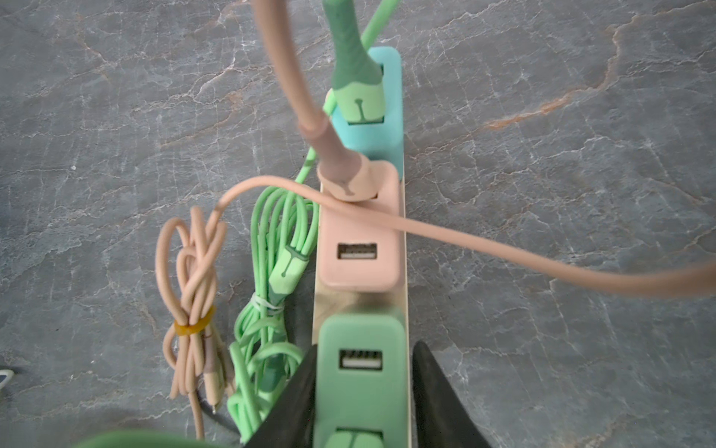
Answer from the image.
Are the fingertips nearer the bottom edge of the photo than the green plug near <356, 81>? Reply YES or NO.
YES

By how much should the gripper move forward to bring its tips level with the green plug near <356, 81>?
16 millimeters

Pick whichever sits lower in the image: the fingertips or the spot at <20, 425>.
the spot at <20, 425>

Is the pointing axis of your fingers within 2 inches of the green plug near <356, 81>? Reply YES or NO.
NO

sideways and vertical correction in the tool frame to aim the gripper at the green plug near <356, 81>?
left 3 millimeters, up 88 millimeters

